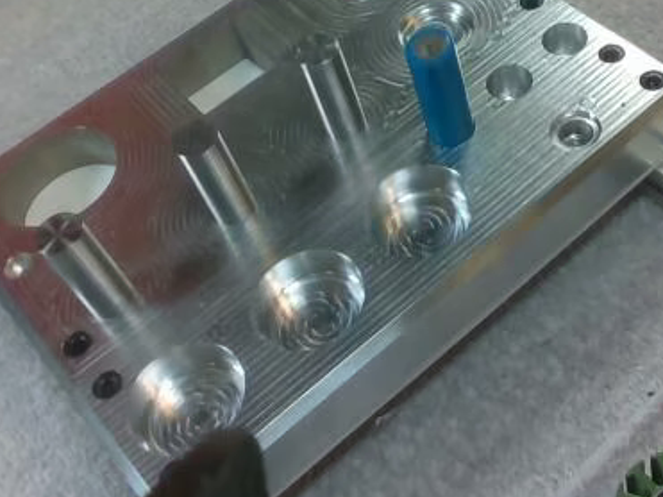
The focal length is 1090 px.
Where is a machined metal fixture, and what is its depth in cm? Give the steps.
Position in the image: (240, 238)
Edge pixels: (67, 380), (643, 52)
Size in pixels = sqrt((643 - 67)^2 + (380 - 52)^2) = 663 px
Real size: about 24.5 cm
Depth = focal length * real size / size in pixels = 1090 * 24.5 / 663 = 40.3 cm
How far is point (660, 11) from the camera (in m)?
0.519
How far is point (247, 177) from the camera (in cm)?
42.2
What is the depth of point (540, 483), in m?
0.388
